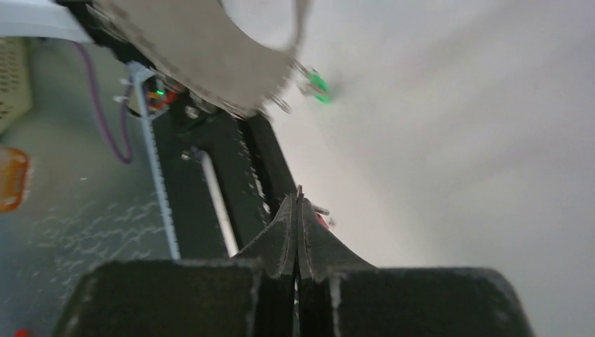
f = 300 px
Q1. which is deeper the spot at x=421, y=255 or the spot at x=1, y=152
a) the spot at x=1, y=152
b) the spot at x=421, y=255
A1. a)

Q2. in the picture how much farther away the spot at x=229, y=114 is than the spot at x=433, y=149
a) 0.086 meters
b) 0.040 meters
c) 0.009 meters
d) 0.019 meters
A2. a)

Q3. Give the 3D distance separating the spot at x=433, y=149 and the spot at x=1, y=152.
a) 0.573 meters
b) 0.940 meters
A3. a)

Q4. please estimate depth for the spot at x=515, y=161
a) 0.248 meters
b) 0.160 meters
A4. a)

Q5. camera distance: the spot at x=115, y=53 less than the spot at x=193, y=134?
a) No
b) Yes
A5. b)

